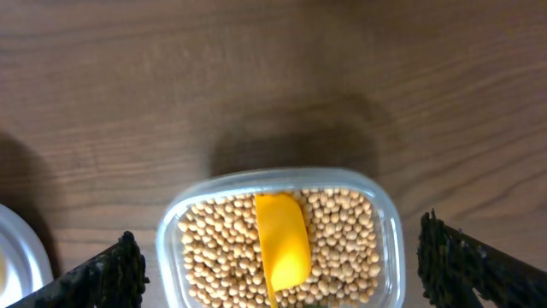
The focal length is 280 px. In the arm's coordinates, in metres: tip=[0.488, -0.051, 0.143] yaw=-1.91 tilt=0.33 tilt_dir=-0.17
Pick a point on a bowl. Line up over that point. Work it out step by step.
Bowl: at (291, 179)
Spot straight below the gripper: (279, 193)
Gap right in the image: about 0.008 m
Gap up in the image: about 0.009 m
Image right, in the arm's axes = (cos(yaw), sin(yaw)) = (cos(-1.91), sin(-1.91)) = (-0.333, -0.943)
Image up, in the arm's axes = (-sin(yaw), cos(yaw)) = (0.943, -0.333)
Move = gap right * image right + gap up * image up = 0.008 * (-0.333, -0.943) + 0.009 * (0.943, -0.333) = (0.006, -0.011) m
Target = tip + move = (0.488, -0.051) + (0.006, -0.011) = (0.494, -0.062) m
Length of the move = sqrt(0.006^2 + (-0.011)^2) = 0.013 m
Already lined up (within 0.02 m)? 0.013 < 0.02, so yes
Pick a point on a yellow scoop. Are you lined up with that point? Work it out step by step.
Yellow scoop: at (279, 219)
Spot straight below the gripper: (279, 193)
Gap right in the image: about 0.000 m
Gap up in the image: about -0.019 m
Image right, in the arm's axes = (cos(yaw), sin(yaw)) = (cos(-1.91), sin(-1.91)) = (-0.333, -0.943)
Image up, in the arm's axes = (-sin(yaw), cos(yaw)) = (0.943, -0.333)
Move = gap right * image right + gap up * image up = 0.000 * (-0.333, -0.943) + (-0.019) * (0.943, -0.333) = (-0.018, 0.006) m
Target = tip + move = (0.488, -0.051) + (-0.018, 0.006) = (0.470, -0.045) m
Length of the move = sqrt((-0.018)^2 + 0.006^2) = 0.019 m
Lined up (within 0.02 m)? 0.019 < 0.02, so yes
